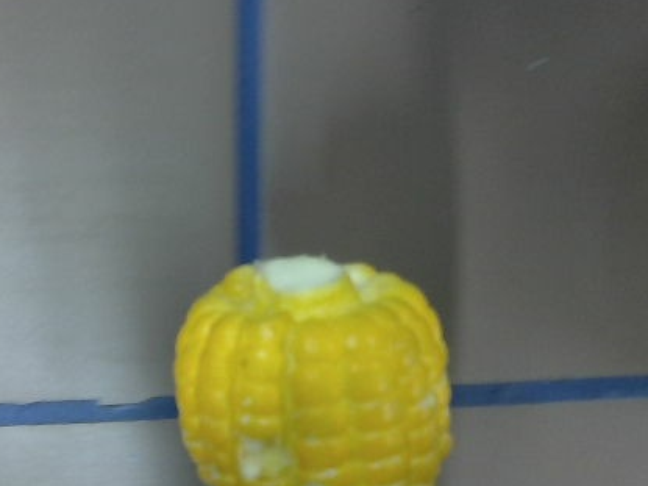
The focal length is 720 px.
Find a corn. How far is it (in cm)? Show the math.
Position in the image: (314, 391)
Edges: (181, 429), (448, 429)
Apparent size = 448 - 181 = 267 px
Physical size: about 4.7 cm
Distance = focal length * physical size / apparent size = 720 * 4.7 / 267 = 12.7 cm
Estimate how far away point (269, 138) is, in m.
0.309
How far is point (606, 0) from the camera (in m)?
0.306
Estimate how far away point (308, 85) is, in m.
0.306
